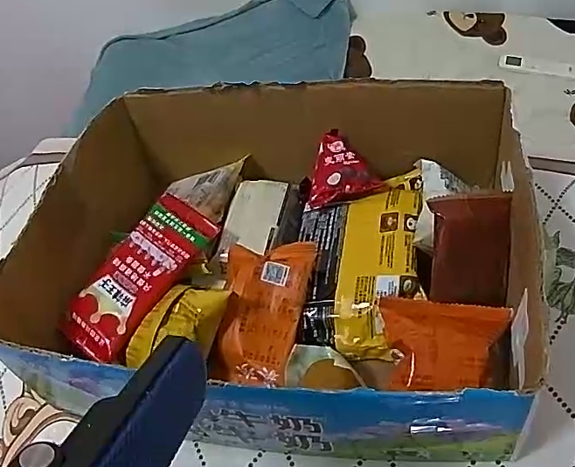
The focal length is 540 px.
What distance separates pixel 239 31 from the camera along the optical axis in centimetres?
117.3

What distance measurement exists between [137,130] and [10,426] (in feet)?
0.923

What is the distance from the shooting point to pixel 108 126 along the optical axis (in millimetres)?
446

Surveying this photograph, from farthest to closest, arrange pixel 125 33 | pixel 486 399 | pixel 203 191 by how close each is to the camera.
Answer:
1. pixel 125 33
2. pixel 203 191
3. pixel 486 399

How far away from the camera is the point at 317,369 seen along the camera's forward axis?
332 millimetres

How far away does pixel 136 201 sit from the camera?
48.4 centimetres

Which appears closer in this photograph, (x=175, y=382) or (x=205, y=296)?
(x=175, y=382)

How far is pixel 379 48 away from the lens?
1.050 meters

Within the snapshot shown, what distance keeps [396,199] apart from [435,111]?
0.245ft

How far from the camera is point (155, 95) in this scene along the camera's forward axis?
1.449 feet

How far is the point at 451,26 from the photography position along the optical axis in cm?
102.6

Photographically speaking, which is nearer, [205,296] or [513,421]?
[513,421]

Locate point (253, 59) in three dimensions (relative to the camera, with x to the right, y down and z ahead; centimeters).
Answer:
(-8.4, -37.2, 113.5)

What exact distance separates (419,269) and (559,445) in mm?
148

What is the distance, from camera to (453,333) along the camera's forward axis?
0.297 m

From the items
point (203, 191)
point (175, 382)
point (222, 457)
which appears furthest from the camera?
point (203, 191)

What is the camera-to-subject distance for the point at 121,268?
1.275ft

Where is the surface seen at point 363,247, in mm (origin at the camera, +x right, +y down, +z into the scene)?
(52, 9, 369)

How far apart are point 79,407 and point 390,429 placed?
0.724 ft

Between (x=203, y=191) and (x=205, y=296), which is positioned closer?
(x=205, y=296)

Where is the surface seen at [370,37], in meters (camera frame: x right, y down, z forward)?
(0.162, -0.408, 1.069)

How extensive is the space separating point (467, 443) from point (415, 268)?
12.4cm

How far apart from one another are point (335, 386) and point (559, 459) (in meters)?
0.143
